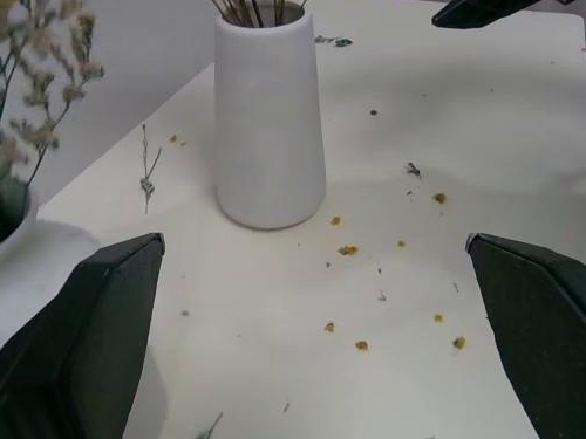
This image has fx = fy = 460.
**Does the camera see the point at (537,327) from a shorter distance than the point at (400,342)? Yes or no?**
yes

**Of the point at (27,342) and the point at (497,169), which has the smaller depth? Reply in plain English.**
I'd say the point at (27,342).

**Would you say the point at (506,185) sits under 60 cm away from the camera? Yes or no?**
yes

**What's the 3D distance the point at (27,342) to the point at (400,342) (centimeters)? Reply in plain English.**
It comes to 22.7 cm.

**Order the point at (33,343) and the point at (211,238) by distance to the camera: which is closest? Reply in plain English.**
The point at (33,343) is closer.

